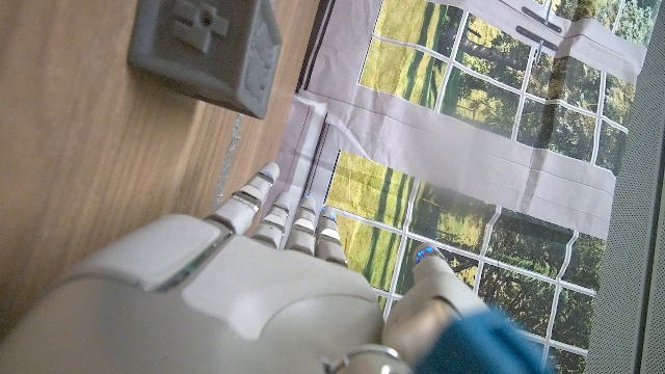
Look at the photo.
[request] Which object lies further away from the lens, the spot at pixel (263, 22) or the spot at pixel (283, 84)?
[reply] spot at pixel (283, 84)
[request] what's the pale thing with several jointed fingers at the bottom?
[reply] it's a robot hand.
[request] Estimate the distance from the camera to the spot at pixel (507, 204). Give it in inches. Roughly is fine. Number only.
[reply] 21
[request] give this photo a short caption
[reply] robot hand by a wooden surface and a printed window scene
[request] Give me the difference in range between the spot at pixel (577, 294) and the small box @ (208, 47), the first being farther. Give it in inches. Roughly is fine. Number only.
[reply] 17
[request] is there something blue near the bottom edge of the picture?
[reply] yes, there is
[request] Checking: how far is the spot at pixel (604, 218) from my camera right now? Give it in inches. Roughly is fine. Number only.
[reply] 22
